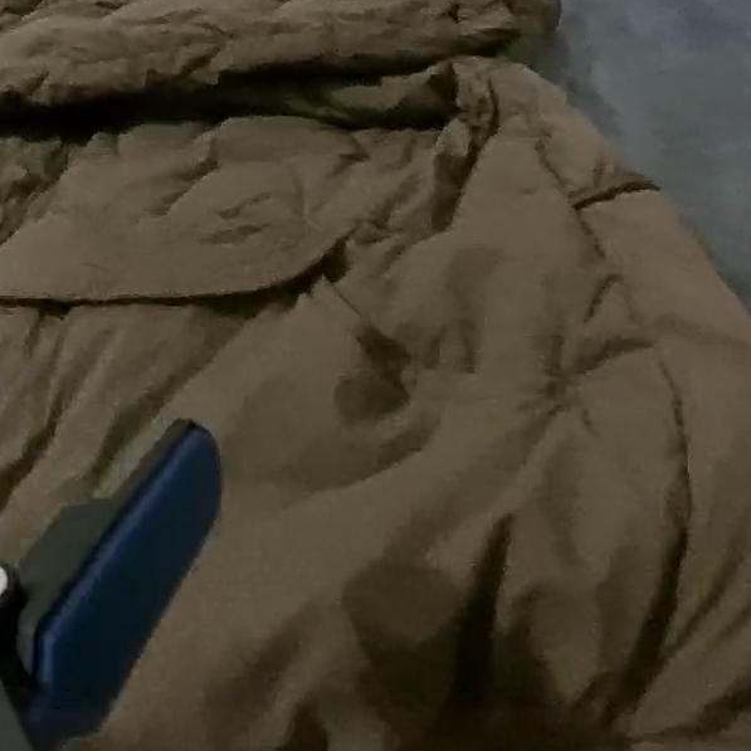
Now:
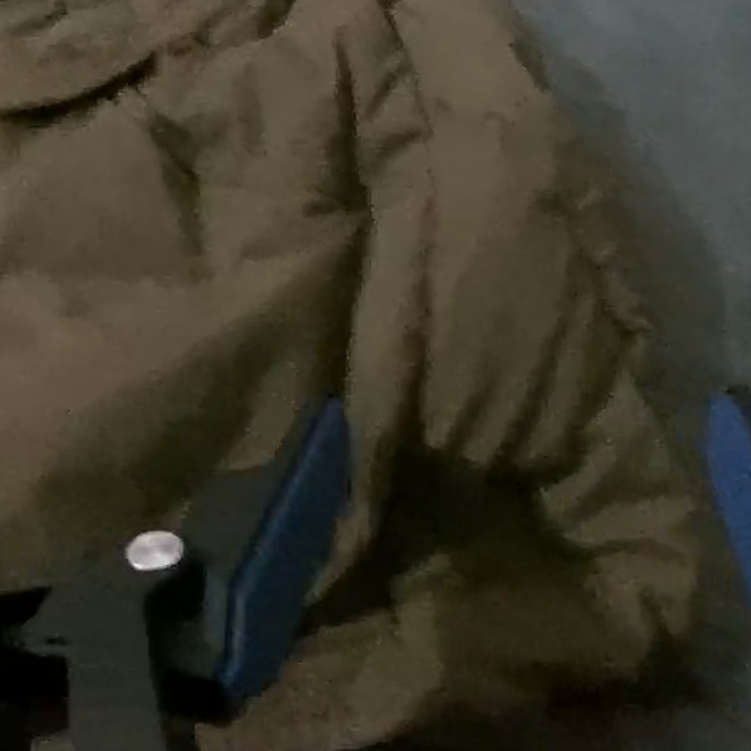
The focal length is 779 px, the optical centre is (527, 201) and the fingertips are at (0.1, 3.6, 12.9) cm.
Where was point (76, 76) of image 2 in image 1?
[261, 259]
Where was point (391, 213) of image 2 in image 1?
[616, 410]
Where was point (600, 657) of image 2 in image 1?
out of view
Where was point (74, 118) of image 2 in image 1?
[273, 312]
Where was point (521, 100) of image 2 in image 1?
[739, 323]
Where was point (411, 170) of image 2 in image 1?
[636, 374]
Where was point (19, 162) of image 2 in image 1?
[221, 359]
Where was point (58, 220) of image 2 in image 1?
[277, 431]
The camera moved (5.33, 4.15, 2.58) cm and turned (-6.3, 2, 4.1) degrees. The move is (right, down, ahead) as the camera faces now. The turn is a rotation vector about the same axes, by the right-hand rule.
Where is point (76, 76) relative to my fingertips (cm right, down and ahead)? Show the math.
In image 1: (261, 259)
Lens distortion: too large to triangulate
Depth by eye ~ 22.9 cm
Right of the camera ~ -15.3 cm
Down from the camera ~ -4.2 cm
From the fingertips = (right, down, depth) - fingertips = (-15.3, -4.2, 22.9) - (0.1, 3.6, 12.9) = (-15.4, -7.8, 10.0) cm
Between the fingers? no
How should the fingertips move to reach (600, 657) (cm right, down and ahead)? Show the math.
In image 1: out of view, so can't triangulate
Depth by eye ~ 13.9 cm
Right of the camera ~ 1.5 cm
Down from the camera ~ 9.3 cm
From the fingertips = (right, down, depth) - fingertips = (1.5, 9.3, 13.9) - (0.1, 3.6, 12.9) = (1.4, 5.7, 1.0) cm
Between the fingers? no
